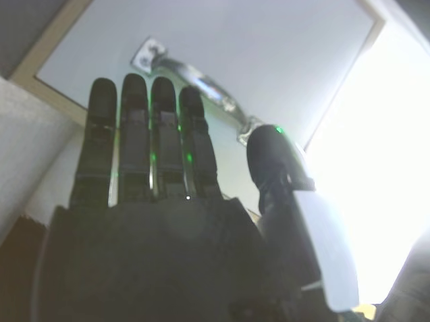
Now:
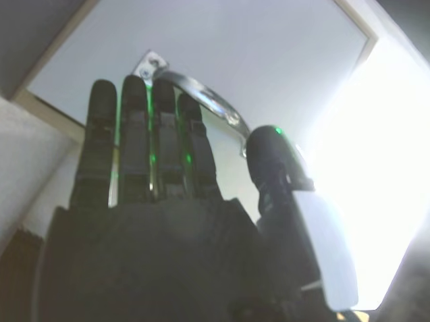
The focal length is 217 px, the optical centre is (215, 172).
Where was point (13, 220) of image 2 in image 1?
[14, 206]
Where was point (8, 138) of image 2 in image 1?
[7, 120]
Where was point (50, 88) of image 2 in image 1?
[49, 68]
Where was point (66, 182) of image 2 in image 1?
[67, 169]
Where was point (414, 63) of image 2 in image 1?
[422, 54]
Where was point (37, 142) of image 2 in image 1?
[37, 126]
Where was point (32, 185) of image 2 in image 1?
[33, 171]
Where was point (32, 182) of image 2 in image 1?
[33, 168]
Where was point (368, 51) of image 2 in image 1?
[374, 36]
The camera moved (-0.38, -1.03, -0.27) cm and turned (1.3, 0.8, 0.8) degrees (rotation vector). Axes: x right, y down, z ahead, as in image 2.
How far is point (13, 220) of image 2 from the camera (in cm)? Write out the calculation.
In image 1: (14, 206)
Lens distortion: too large to triangulate
Estimated depth ≈ 30.6 cm
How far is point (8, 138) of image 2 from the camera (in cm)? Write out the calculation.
In image 1: (7, 120)
Lens distortion: too large to triangulate
Estimated depth ≈ 19.6 cm
